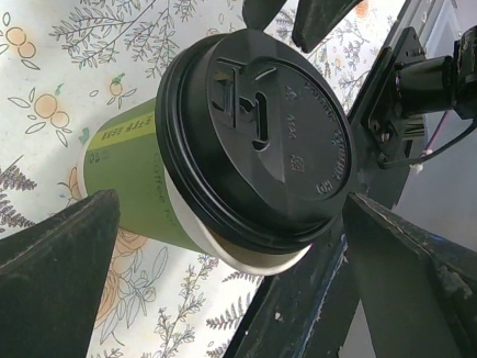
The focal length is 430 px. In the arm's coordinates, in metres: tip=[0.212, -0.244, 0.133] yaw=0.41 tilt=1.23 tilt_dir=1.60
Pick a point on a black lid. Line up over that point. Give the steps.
Black lid: pixel (254, 132)
Where the gripper would land: (230, 202)
Gap right in the image ≈ 0.003 m
Gap up in the image ≈ 0.024 m
Image right, in the arm's axes = (cos(yaw), sin(yaw)) = (cos(0.41), sin(0.41)) = (0.917, 0.399)
Image up, in the arm's axes = (-sin(yaw), cos(yaw)) = (-0.399, 0.917)
Move = gap right · image right + gap up · image up = 0.003 · (0.917, 0.399) + 0.024 · (-0.399, 0.917) = (-0.007, 0.023) m
New position = tip + move = (0.212, -0.244) + (-0.007, 0.023) = (0.205, -0.221) m
Distance to move = √((-0.007)² + 0.023²) = 0.024 m
Already lined up (within 0.02 m)? 0.024 ≥ 0.02, so no
